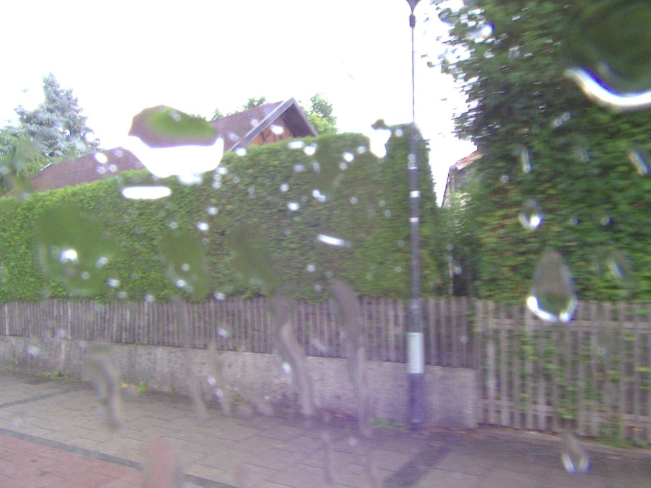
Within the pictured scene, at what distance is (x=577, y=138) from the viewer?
13.5 ft

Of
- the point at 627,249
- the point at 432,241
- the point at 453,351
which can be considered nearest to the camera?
the point at 627,249

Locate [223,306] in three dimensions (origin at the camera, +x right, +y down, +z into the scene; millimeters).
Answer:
(-1146, 672, 6137)

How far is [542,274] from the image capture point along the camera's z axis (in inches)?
169

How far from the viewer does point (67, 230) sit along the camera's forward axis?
777cm

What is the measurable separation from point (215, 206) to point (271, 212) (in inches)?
32.3

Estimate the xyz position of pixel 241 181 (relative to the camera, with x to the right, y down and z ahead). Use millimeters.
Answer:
(-895, -631, 5940)

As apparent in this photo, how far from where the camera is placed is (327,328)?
17.6 feet

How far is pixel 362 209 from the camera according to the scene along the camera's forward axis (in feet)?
16.4

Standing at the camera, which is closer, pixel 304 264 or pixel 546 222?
pixel 546 222

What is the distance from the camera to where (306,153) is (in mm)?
5467

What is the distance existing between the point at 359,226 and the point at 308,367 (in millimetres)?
1459

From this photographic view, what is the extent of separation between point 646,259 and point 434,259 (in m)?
1.77

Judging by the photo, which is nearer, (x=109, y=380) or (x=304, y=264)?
(x=304, y=264)

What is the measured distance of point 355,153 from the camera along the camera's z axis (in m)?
5.10

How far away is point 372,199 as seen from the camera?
4.97 m

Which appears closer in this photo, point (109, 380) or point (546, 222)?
point (546, 222)

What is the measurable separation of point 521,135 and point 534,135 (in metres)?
0.14

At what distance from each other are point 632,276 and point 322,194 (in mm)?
2657

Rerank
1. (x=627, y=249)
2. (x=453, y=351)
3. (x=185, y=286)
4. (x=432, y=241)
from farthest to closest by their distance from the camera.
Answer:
(x=185, y=286) > (x=432, y=241) > (x=453, y=351) > (x=627, y=249)

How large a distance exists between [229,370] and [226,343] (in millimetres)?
307

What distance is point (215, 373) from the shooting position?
6105mm

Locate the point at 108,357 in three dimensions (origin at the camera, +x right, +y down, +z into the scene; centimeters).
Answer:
(-285, 144, 716)
